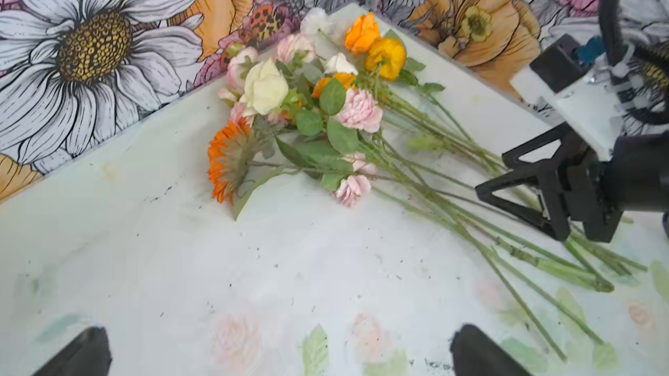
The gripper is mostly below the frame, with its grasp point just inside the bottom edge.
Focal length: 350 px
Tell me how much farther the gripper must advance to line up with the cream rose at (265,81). 387 mm forward.
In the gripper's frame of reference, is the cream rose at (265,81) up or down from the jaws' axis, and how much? It's 47 mm down in the gripper's frame.
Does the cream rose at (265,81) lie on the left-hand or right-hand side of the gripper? I'm going with left.
